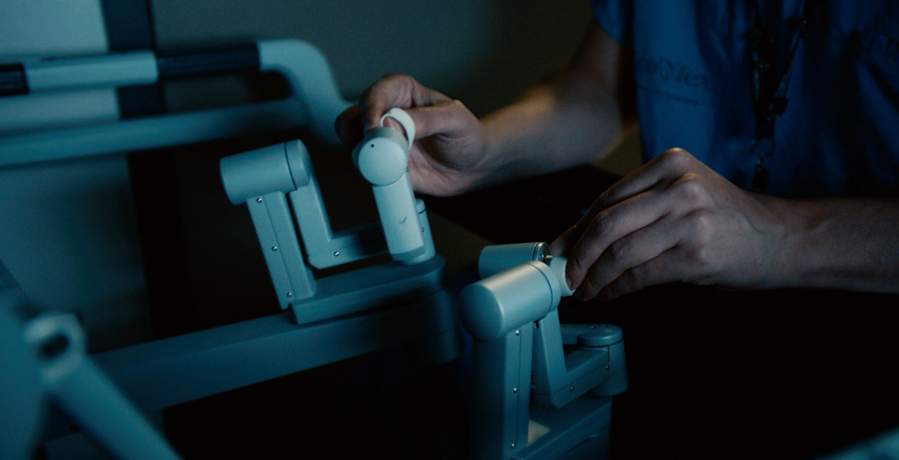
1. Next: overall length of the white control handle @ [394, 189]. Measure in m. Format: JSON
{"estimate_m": 0.110}
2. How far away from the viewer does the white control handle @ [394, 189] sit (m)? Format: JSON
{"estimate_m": 0.615}
